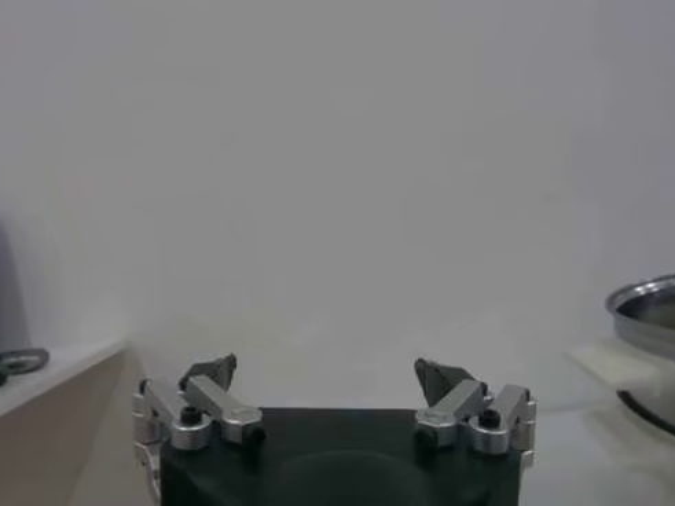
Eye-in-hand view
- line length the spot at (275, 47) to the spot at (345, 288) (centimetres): 38.9
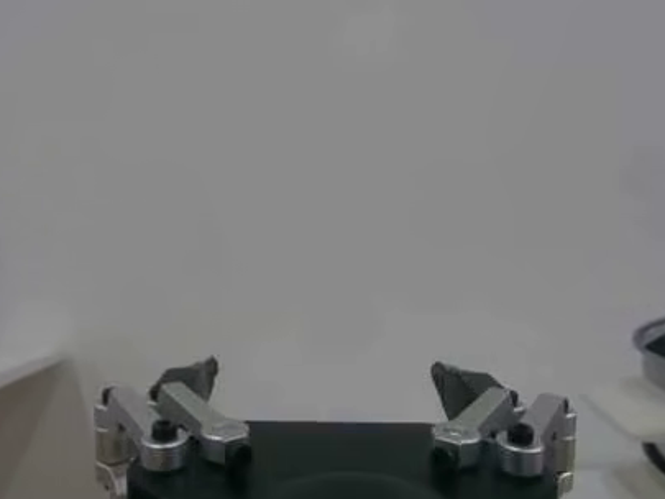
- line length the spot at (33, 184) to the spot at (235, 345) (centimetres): 36.3
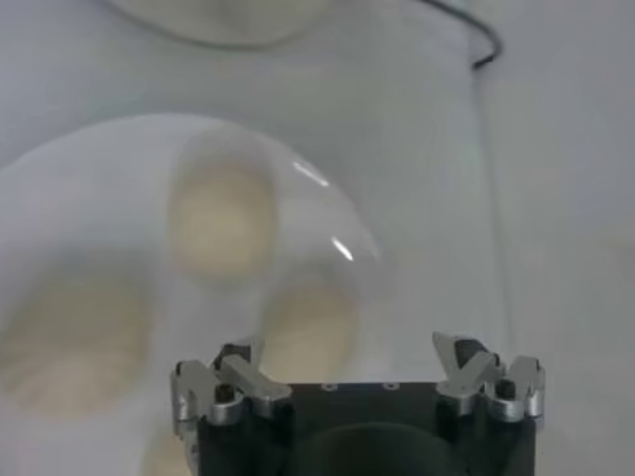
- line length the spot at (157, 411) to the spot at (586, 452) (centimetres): 39.3
